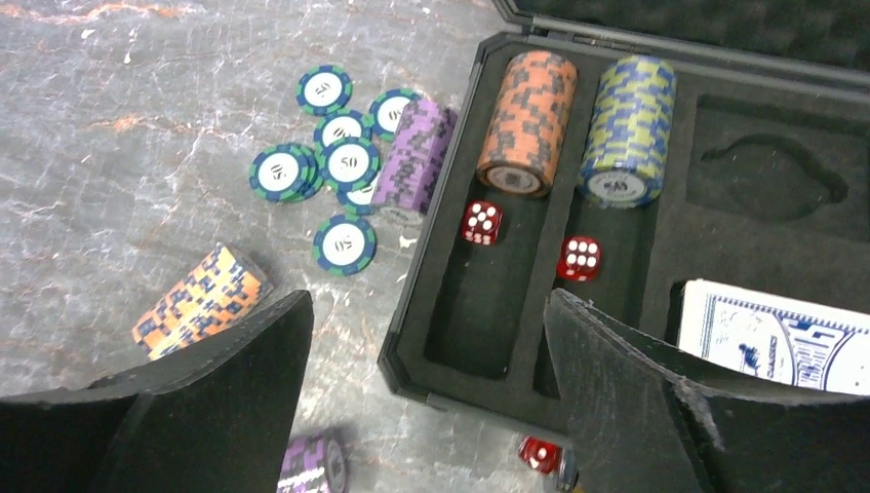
<question>What gripper opening do I need for the red die at [481, 221]?</question>
<answer>19 mm</answer>
<question>Please tell me the depth of the case at [756, 220] as seen from the camera.</question>
<answer>209 mm</answer>
<question>I'm wondering how far the orange chip roll at [517, 163] is from the red die at [481, 221].</question>
<answer>34 mm</answer>
<question>What size is the orange chip roll at [517, 163] along its longest edge?</question>
<answer>74 mm</answer>
<question>I'm curious how wide the orange chip roll at [517, 163] is.</question>
<answer>37 mm</answer>
